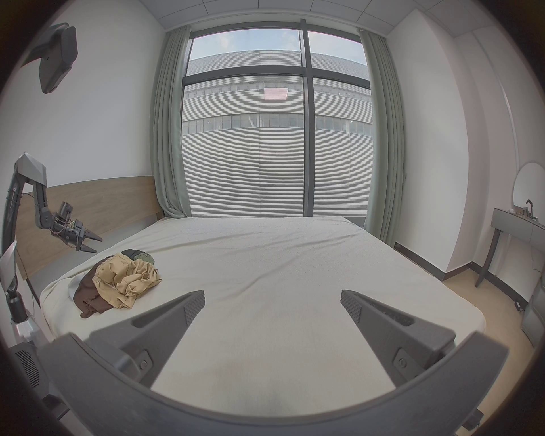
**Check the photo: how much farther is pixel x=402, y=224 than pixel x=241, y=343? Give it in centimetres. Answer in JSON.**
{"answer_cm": 102.8}

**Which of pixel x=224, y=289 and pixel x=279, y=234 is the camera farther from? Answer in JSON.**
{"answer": "pixel x=279, y=234"}

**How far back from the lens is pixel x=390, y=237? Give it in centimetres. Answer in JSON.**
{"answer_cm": 141.0}

